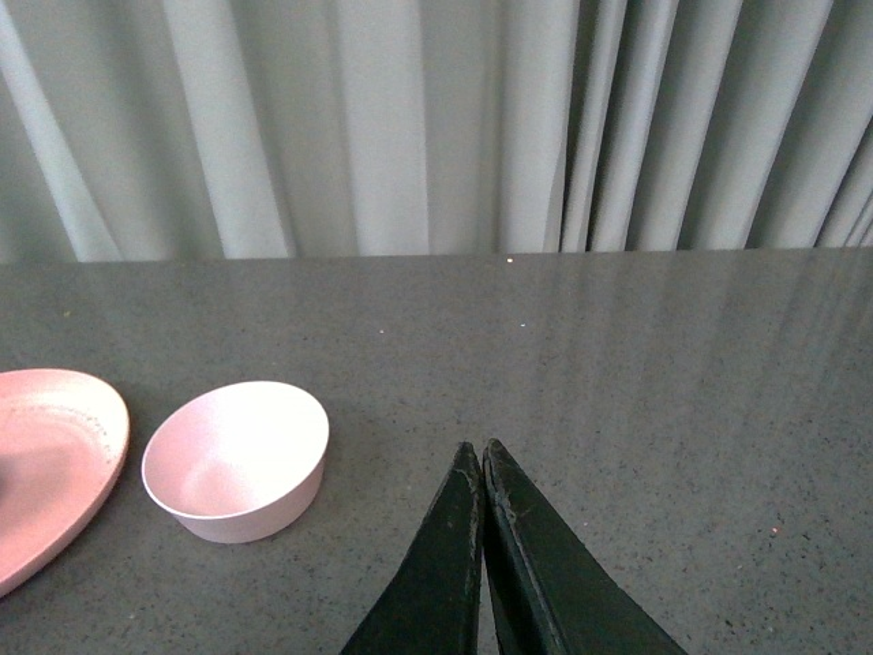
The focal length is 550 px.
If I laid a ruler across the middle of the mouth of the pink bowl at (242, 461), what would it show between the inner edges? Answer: About 11 cm
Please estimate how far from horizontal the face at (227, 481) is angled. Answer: About 3 degrees
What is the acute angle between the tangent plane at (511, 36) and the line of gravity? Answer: About 7 degrees
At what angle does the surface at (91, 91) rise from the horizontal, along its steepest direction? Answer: About 86 degrees
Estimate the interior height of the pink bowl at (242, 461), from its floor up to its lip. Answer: About 4 cm
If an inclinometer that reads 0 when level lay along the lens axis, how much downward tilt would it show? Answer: About 32 degrees
